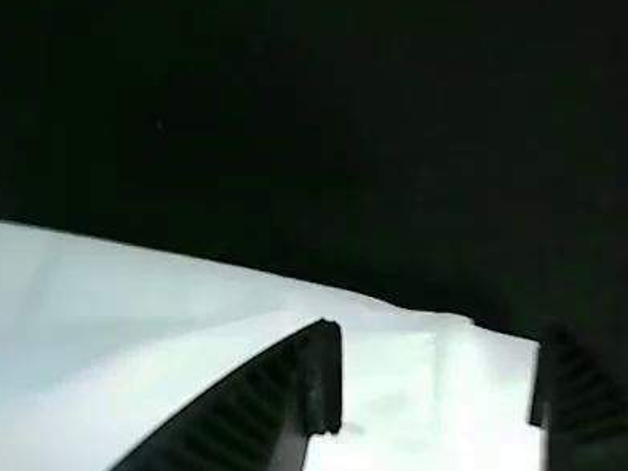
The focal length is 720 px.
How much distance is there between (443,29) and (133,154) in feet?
0.280

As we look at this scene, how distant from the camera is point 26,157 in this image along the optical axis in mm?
195

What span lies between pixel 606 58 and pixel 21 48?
5.88 inches

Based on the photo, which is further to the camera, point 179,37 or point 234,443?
point 179,37

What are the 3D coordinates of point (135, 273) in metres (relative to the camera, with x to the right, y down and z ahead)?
(-0.045, 0.010, 0.191)

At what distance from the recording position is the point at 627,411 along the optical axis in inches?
4.03

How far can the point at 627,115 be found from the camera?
0.174 meters

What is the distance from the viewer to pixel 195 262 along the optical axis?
0.189m

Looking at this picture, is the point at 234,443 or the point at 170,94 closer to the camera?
the point at 234,443

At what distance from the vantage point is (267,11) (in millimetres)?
187

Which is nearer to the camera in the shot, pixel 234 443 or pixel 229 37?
pixel 234 443

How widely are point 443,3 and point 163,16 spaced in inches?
2.82

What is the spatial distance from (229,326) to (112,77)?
7.1 centimetres

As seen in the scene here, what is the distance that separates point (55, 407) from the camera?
0.187 m

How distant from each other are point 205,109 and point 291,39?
0.094 feet

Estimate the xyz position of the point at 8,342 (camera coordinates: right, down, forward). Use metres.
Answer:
(-0.077, 0.027, 0.193)

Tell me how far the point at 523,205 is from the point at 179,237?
88 millimetres

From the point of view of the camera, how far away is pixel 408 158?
18.2 centimetres

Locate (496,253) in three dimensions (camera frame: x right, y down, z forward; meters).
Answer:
(0.046, 0.004, 0.179)

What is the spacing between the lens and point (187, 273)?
0.189 meters

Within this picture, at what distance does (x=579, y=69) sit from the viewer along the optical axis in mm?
176
